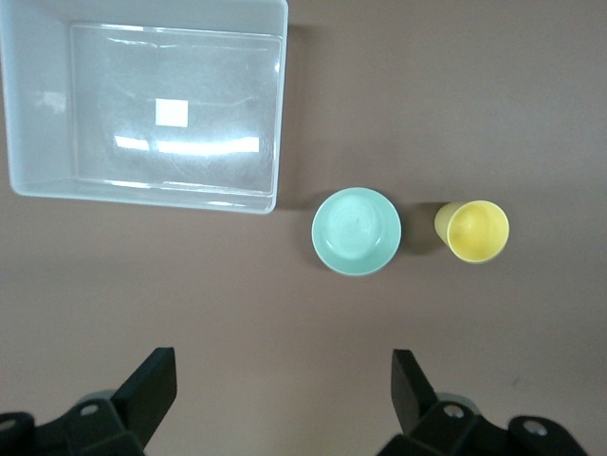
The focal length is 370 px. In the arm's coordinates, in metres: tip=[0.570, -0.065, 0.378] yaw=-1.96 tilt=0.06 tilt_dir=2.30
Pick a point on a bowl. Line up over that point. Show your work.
Bowl: at (358, 230)
Spot straight below the gripper: (306, 238)
Error right in the image: about 0.074 m
Error up in the image: about 0.011 m
Image right, in the arm's axes = (cos(yaw), sin(yaw)) = (cos(-1.96), sin(-1.96)) = (-0.379, -0.925)
Image up, in the arm's axes = (-sin(yaw), cos(yaw)) = (0.925, -0.379)
Move = error right * image right + error up * image up = 0.074 * (-0.379, -0.925) + 0.011 * (0.925, -0.379) = (-0.018, -0.073) m
Target = tip + move = (0.570, -0.065) + (-0.018, -0.073) = (0.552, -0.138) m
Distance to move = sqrt((-0.018)^2 + (-0.073)^2) = 0.075 m
Lined up already (within 0.02 m)? 0.075 >= 0.02, so no
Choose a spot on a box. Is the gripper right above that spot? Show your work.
Box: at (219, 96)
Spot straight below the gripper: (306, 238)
Error right in the image: about -0.117 m
Error up in the image: about 0.201 m
Image right, in the arm's axes = (cos(yaw), sin(yaw)) = (cos(-1.96), sin(-1.96)) = (-0.379, -0.925)
Image up, in the arm's axes = (-sin(yaw), cos(yaw)) = (0.925, -0.379)
Move = error right * image right + error up * image up = -0.117 * (-0.379, -0.925) + 0.201 * (0.925, -0.379) = (0.230, 0.032) m
Target = tip + move = (0.570, -0.065) + (0.230, 0.032) = (0.800, -0.033) m
Distance to move = sqrt(0.230^2 + 0.032^2) = 0.232 m
Lined up (within 0.02 m)? 0.232 >= 0.02, so no
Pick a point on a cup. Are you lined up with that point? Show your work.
Cup: at (473, 230)
Spot straight below the gripper: (306, 238)
Error right in the image: about 0.229 m
Error up in the image: about 0.013 m
Image right, in the arm's axes = (cos(yaw), sin(yaw)) = (cos(-1.96), sin(-1.96)) = (-0.379, -0.925)
Image up, in the arm's axes = (-sin(yaw), cos(yaw)) = (0.925, -0.379)
Move = error right * image right + error up * image up = 0.229 * (-0.379, -0.925) + 0.013 * (0.925, -0.379) = (-0.075, -0.217) m
Target = tip + move = (0.570, -0.065) + (-0.075, -0.217) = (0.495, -0.282) m
Distance to move = sqrt((-0.075)^2 + (-0.217)^2) = 0.230 m
Lined up (within 0.02 m)? 0.230 >= 0.02, so no
